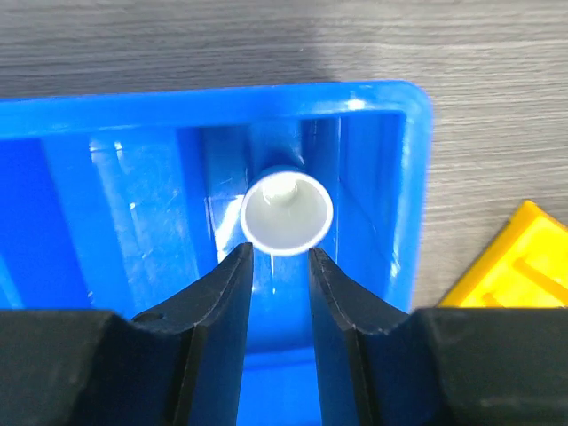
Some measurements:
The picture puts the surface at (437, 287) at a depth of 25.5 cm.
The surface at (125, 162) lies at a distance from the surface at (437, 287) of about 22.7 cm.
From the surface at (290, 319) to the surface at (22, 97) it is 20.7 cm.
In terms of distance to the camera, between the surface at (290, 319) and the surface at (22, 97) the larger belongs to the surface at (290, 319).
The surface at (254, 70) has a depth from the camera of 18.3 cm.
The camera sees the surface at (345, 17) at a depth of 17.8 cm.
